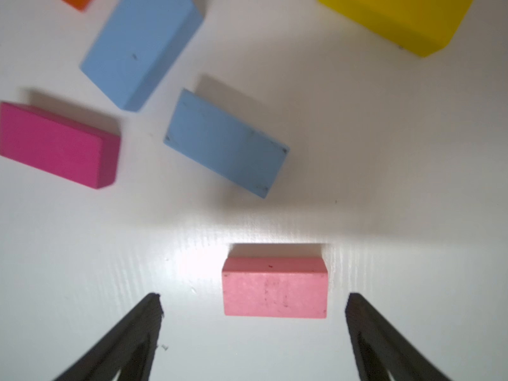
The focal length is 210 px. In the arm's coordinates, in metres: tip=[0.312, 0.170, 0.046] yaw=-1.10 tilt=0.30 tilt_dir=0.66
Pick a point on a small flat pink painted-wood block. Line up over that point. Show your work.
Small flat pink painted-wood block: at (275, 286)
Spot straight below the gripper: (253, 277)
Gap right in the picture ≈ 0.013 m
Gap up in the picture ≈ -0.005 m
Picture right, in the arm's axes = (cos(yaw), sin(yaw)) = (cos(-1.10), sin(-1.10)) = (0.454, -0.891)
Picture up, in the arm's axes = (-sin(yaw), cos(yaw)) = (0.891, 0.454)
Move = gap right * picture right + gap up * picture up = 0.013 * (0.454, -0.891) + (-0.005) * (0.891, 0.454) = (0.001, -0.014) m
Target = tip + move = (0.312, 0.170) + (0.001, -0.014) = (0.313, 0.156) m
Distance to move = sqrt(0.001^2 + (-0.014)^2) = 0.014 m
Already lined up (within 0.02 m)? 0.014 < 0.02, so yes
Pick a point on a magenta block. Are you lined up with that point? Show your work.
Magenta block: at (55, 144)
Spot straight below the gripper: (253, 277)
Gap right in the picture ≈ -0.106 m
Gap up in the picture ≈ 0.067 m
Picture right, in the arm's axes = (cos(yaw), sin(yaw)) = (cos(-1.10), sin(-1.10)) = (0.454, -0.891)
Picture up, in the arm's axes = (-sin(yaw), cos(yaw)) = (0.891, 0.454)
Move = gap right * picture right + gap up * picture up = -0.106 * (0.454, -0.891) + 0.067 * (0.891, 0.454) = (0.012, 0.125) m
Target = tip + move = (0.312, 0.170) + (0.012, 0.125) = (0.324, 0.295) m
Distance to move = sqrt(0.012^2 + 0.125^2) = 0.126 m
Lined up (within 0.02 m)? 0.126 >= 0.02, so no
